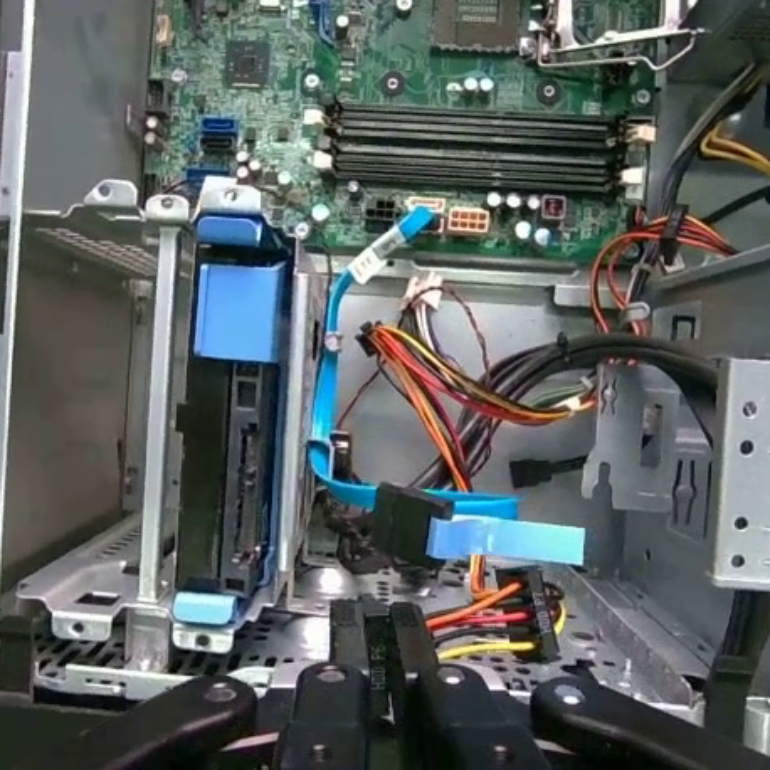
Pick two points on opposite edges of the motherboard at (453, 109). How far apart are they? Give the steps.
Real size ≈ 24.1 cm
Endpoints: (149, 100), (651, 115)
Size in the image = √((651 − 149)² + (115 − 100)²) = 502 px
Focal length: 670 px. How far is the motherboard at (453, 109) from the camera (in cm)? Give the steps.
Depth = focal length × real size ÷ size in the image = 670 × 24.1 ÷ 502 = 32.2 cm
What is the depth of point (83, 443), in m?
0.284
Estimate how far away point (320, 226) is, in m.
0.323
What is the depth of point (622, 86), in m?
0.314
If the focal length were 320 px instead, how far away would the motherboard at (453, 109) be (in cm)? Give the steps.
Depth = focal length × real size ÷ size in the image = 320 × 24.1 ÷ 502 = 15.4 cm
